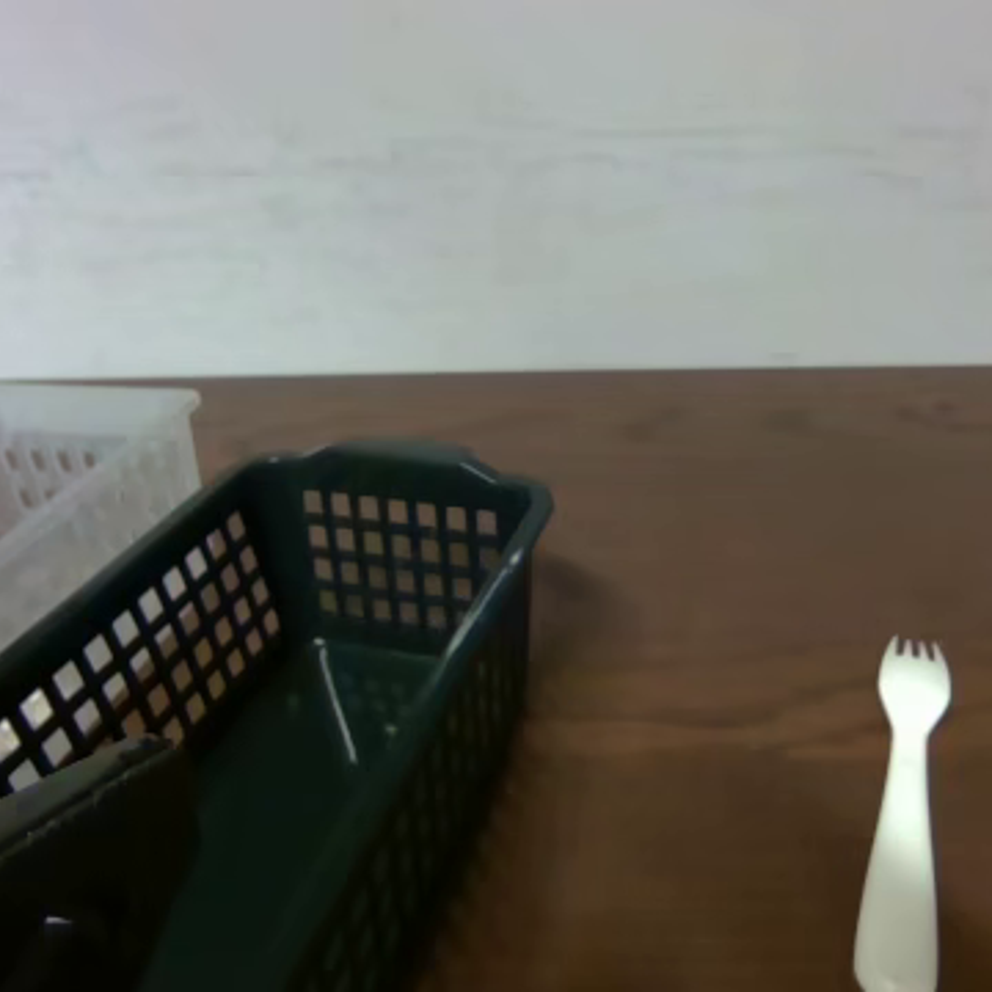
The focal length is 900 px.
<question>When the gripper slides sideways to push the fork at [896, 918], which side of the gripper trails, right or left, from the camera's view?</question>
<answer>Left.</answer>
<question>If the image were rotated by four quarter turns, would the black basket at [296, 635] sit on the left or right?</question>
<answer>Left.</answer>
